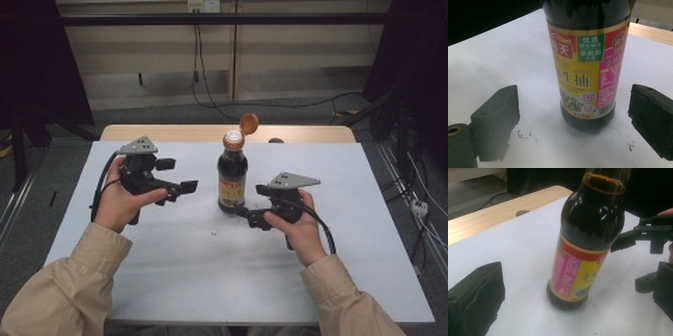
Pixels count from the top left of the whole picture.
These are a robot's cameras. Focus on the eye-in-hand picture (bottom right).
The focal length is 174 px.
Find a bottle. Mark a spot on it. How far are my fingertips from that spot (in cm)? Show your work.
Where the fingertips would meet: pixel (576, 270), depth ≈ 11.4 cm
Bottle: pixel (584, 243), depth ≈ 16.8 cm
Forward = object depth - fingertip depth = 16.8 - 11.4 = 5.4 cm
Right of the fingertips ≈ 1.2 cm
Down from the fingertips ≈ -2.3 cm
Distance = √(forward² + right² + down²) = √(5.4² + 1.2² + (-2.3)²) = 6.0 cm
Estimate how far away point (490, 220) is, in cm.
42.8
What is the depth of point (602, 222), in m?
0.16
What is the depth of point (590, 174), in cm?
14.4
